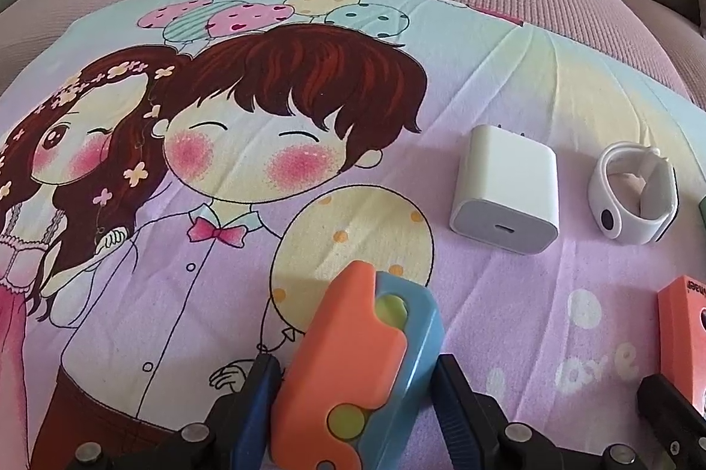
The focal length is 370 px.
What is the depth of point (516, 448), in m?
0.071
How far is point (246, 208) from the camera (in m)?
0.150
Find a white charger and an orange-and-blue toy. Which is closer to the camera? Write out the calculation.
White charger: at (505, 196), depth ~ 12.6 cm
Orange-and-blue toy: at (345, 410), depth ~ 10.0 cm
Comparison: 10.0 < 12.6
Closer to the camera: orange-and-blue toy
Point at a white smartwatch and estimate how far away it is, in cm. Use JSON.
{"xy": [642, 226], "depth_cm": 12.9}
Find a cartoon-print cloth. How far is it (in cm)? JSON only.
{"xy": [211, 207], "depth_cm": 15.0}
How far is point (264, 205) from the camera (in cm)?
15.1
